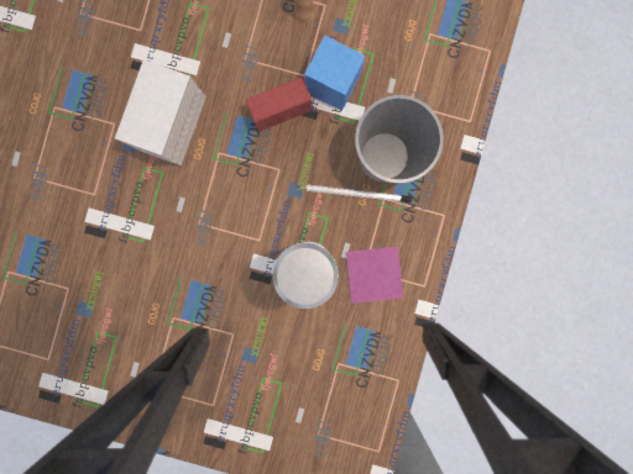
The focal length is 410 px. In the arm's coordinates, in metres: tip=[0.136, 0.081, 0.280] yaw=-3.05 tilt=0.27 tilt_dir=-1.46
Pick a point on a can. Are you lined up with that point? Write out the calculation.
Can: pixel (305, 275)
Spot straight below the gripper: (316, 275)
Gap right in the picture ≈ -0.009 m
Gap up in the picture ≈ 0.000 m
Picture right, in the arm's axes = (cos(yaw), sin(yaw)) = (cos(-3.05), sin(-3.05)) = (-0.996, -0.091)
Picture up, in the arm's axes = (-sin(yaw), cos(yaw)) = (0.091, -0.996)
Move = gap right · picture right + gap up · picture up = -0.009 · (-0.996, -0.091) + 0.000 · (0.091, -0.996) = (0.009, 0.001) m
New position = tip + move = (0.136, 0.081) + (0.009, 0.001) = (0.145, 0.082) m
Distance to move = √(0.009² + 0.001²) = 0.009 m
Lined up (within 0.02 m)? 0.009 < 0.02, so yes
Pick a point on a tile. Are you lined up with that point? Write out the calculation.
Tile: pixel (375, 274)
Spot straight below the gripper: (316, 275)
Gap right in the picture ≈ 0.065 m
Gap up in the picture ≈ -0.013 m
Picture right, in the arm's axes = (cos(yaw), sin(yaw)) = (cos(-3.05), sin(-3.05)) = (-0.996, -0.091)
Picture up, in the arm's axes = (-sin(yaw), cos(yaw)) = (0.091, -0.996)
Move = gap right · picture right + gap up · picture up = 0.065 · (-0.996, -0.091) + (-0.013) · (0.091, -0.996) = (-0.066, 0.007) m
New position = tip + move = (0.136, 0.081) + (-0.066, 0.007) = (0.070, 0.088) m
Distance to move = √((-0.066)² + 0.007²) = 0.066 m
Lined up (within 0.02 m)? 0.066 ≥ 0.02, so no
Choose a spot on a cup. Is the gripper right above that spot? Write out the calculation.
Cup: pixel (398, 140)
Spot straight below the gripper: (316, 275)
Gap right in the picture ≈ 0.094 m
Gap up in the picture ≈ 0.137 m
Picture right, in the arm's axes = (cos(yaw), sin(yaw)) = (cos(-3.05), sin(-3.05)) = (-0.996, -0.091)
Picture up, in the arm's axes = (-sin(yaw), cos(yaw)) = (0.091, -0.996)
Move = gap right · picture right + gap up · picture up = 0.094 · (-0.996, -0.091) + 0.137 · (0.091, -0.996) = (-0.081, -0.145) m
New position = tip + move = (0.136, 0.081) + (-0.081, -0.145) = (0.055, -0.064) m
Distance to move = √((-0.081)² + (-0.145)²) = 0.166 m
Lined up (within 0.02 m)? 0.166 ≥ 0.02, so no
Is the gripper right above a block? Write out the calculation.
Block: pixel (280, 104)
Spot straight below the gripper: (316, 275)
Gap right in the picture ≈ -0.035 m
Gap up in the picture ≈ 0.169 m
Picture right, in the arm's axes = (cos(yaw), sin(yaw)) = (cos(-3.05), sin(-3.05)) = (-0.996, -0.091)
Picture up, in the arm's axes = (-sin(yaw), cos(yaw)) = (0.091, -0.996)
Move = gap right · picture right + gap up · picture up = -0.035 · (-0.996, -0.091) + 0.169 · (0.091, -0.996) = (0.050, -0.165) m
New position = tip + move = (0.136, 0.081) + (0.050, -0.165) = (0.186, -0.084) m
Distance to move = √(0.050² + (-0.165)²) = 0.172 m
Lined up (within 0.02 m)? 0.172 ≥ 0.02, so no
